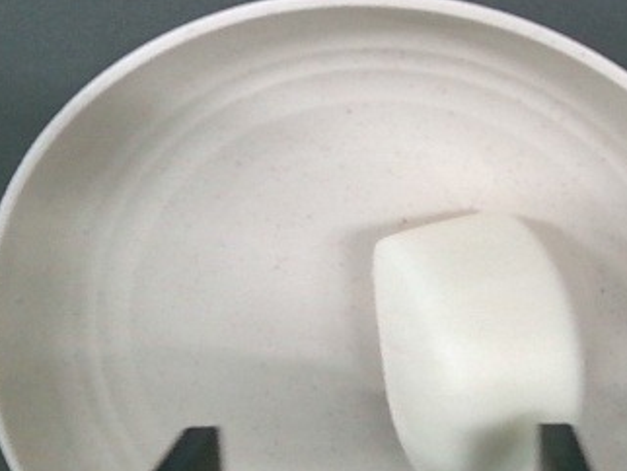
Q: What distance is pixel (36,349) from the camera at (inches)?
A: 8.1 in.
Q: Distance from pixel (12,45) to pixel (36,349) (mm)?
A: 77 mm.
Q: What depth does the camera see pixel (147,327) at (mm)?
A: 211 mm.
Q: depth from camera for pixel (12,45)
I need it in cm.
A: 20.0 cm.
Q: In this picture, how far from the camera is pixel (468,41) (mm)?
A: 159 mm.
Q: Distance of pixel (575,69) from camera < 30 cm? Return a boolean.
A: True
